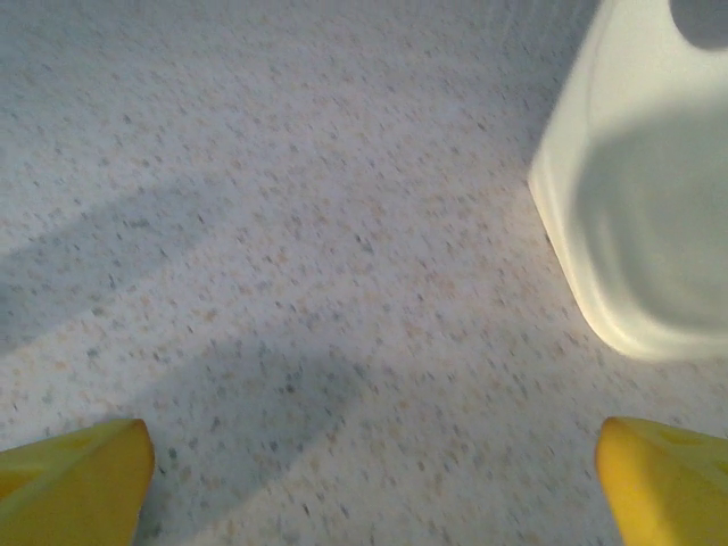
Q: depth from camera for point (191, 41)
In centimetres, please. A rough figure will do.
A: 28 centimetres
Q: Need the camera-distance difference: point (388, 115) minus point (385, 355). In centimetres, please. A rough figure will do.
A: 8 centimetres
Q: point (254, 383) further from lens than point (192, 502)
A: yep
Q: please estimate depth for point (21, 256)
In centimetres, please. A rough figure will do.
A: 18 centimetres
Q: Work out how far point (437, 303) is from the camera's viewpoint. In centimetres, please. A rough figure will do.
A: 18 centimetres
